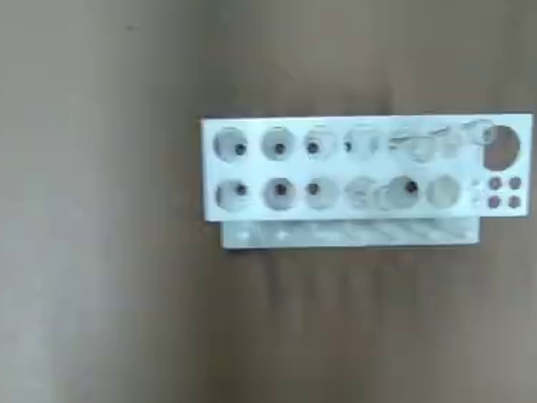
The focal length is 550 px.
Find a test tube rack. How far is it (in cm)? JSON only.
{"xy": [368, 168], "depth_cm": 37.5}
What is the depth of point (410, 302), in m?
0.49
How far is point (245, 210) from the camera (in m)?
0.38
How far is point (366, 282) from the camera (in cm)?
48.6
